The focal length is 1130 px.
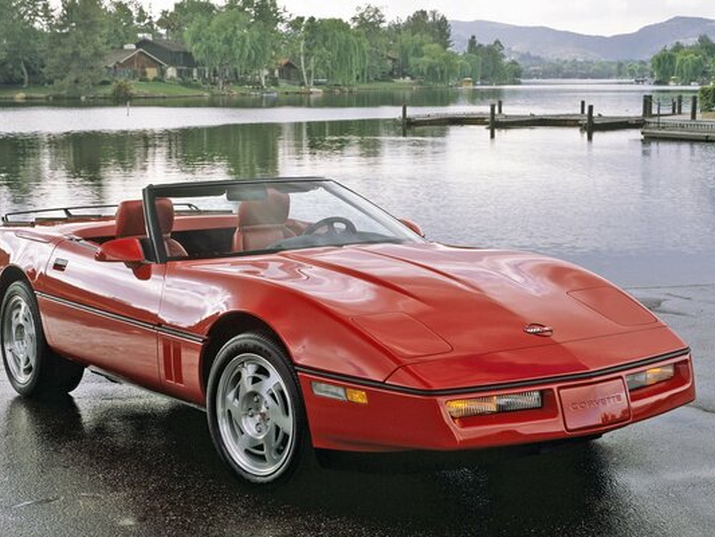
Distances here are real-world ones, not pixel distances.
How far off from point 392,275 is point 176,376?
45.9 inches

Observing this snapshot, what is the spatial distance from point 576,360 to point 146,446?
2.37 metres

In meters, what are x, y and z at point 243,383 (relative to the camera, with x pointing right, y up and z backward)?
(-0.50, -0.50, -4.90)

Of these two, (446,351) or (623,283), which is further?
(623,283)

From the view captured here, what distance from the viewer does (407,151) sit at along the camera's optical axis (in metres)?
45.5

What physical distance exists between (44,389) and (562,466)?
10.4 feet

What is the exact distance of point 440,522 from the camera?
446cm

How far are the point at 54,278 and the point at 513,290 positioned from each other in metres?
2.78

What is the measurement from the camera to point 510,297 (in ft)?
16.1

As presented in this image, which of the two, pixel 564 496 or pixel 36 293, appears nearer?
pixel 564 496

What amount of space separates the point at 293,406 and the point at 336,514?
0.47 meters

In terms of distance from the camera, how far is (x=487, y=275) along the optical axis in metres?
5.17

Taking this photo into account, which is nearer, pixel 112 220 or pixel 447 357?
pixel 447 357

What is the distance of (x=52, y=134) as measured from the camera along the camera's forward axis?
61295 mm

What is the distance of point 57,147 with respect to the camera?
49.3 m

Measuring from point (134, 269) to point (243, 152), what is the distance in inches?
1524

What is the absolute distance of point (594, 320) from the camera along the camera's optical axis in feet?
15.8

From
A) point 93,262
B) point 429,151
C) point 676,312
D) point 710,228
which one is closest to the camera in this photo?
point 93,262

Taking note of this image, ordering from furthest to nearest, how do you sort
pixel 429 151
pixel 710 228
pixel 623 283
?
pixel 429 151, pixel 710 228, pixel 623 283

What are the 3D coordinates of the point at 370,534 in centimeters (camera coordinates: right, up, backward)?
(5, -103, -433)

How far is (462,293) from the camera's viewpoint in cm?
487

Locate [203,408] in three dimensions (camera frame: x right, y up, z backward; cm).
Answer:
(-72, -65, -523)

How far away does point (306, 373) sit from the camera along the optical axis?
14.7 ft
